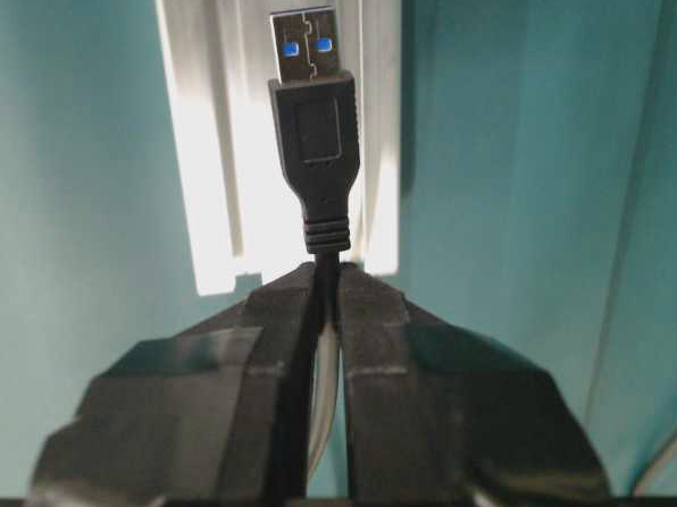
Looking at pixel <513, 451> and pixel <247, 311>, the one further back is pixel <247, 311>.
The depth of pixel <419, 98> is 8.8 inches.
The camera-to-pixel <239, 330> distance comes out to 4.2 inches.
